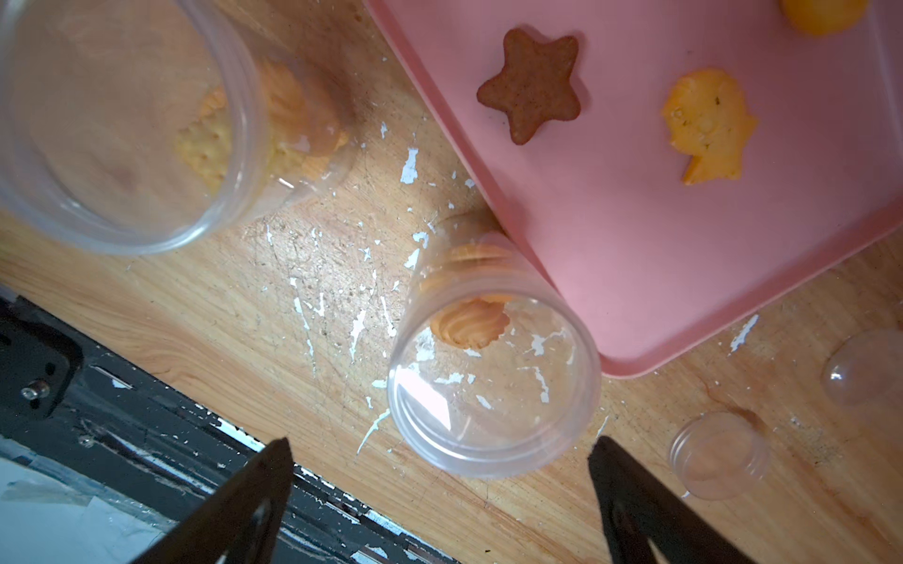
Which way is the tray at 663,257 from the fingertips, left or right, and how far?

It comes to 142 millimeters right.

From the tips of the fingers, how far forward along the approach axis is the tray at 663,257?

Close to 126 millimeters.

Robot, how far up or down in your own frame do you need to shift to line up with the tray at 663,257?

Jog 6 millimeters up.

